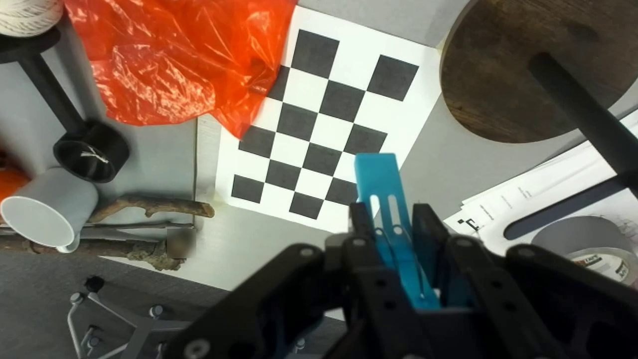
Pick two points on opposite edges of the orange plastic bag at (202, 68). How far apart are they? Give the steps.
Actual size ≈ 18.9 cm
Opposite edges: (92, 68), (278, 68)
Apparent size = 278 - 92 = 186 px
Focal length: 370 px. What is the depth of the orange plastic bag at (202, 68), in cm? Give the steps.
Depth = focal length × actual size / apparent size = 370 × 18.9 / 186 = 37.6 cm
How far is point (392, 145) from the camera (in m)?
0.413
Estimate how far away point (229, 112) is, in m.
0.394
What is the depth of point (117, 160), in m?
0.440
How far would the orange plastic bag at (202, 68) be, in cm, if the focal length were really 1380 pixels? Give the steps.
Depth = focal length × actual size / apparent size = 1380 × 18.9 / 186 = 140.2 cm
